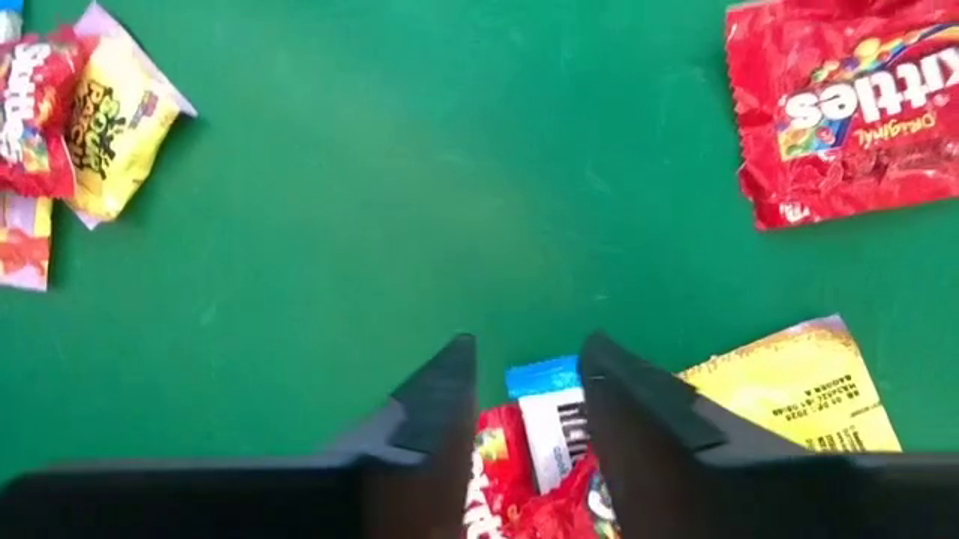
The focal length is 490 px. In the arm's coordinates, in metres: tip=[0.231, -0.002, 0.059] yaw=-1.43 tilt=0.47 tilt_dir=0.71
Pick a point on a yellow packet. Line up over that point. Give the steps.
Yellow packet: at (790, 381)
Where the gripper would land: (568, 329)
Offset right in the picture ≈ 0.072 m
Offset up in the picture ≈ -0.015 m
Picture right, in the arm's axes = (cos(yaw), sin(yaw)) = (cos(-1.43), sin(-1.43)) = (0.140, -0.990)
Picture up, in the arm's axes = (-sin(yaw), cos(yaw)) = (0.990, 0.140)
Move = offset right × picture right + offset up × picture up = 0.072 × (0.140, -0.990) + (-0.015) × (0.990, 0.140) = (-0.005, -0.073) m
Target = tip + move = (0.231, -0.002) + (-0.005, -0.073) = (0.226, -0.075) m
Length of the move = √((-0.005)² + (-0.073)²) = 0.073 m
Lined up already (within 0.02 m)? 0.073 ≥ 0.02, so no
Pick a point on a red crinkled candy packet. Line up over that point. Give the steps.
Red crinkled candy packet: at (844, 65)
Where the gripper would land: (568, 329)
Offset right in the picture ≈ 0.086 m
Offset up in the picture ≈ 0.084 m
Picture right, in the arm's axes = (cos(yaw), sin(yaw)) = (cos(-1.43), sin(-1.43)) = (0.140, -0.990)
Picture up, in the arm's axes = (-sin(yaw), cos(yaw)) = (0.990, 0.140)
Move = offset right × picture right + offset up × picture up = 0.086 × (0.140, -0.990) + 0.084 × (0.990, 0.140) = (0.095, -0.073) m
Target = tip + move = (0.231, -0.002) + (0.095, -0.073) = (0.326, -0.075) m
Length of the move = √(0.095² + (-0.073)²) = 0.120 m
Lined up already (within 0.02 m)? 0.120 ≥ 0.02, so no
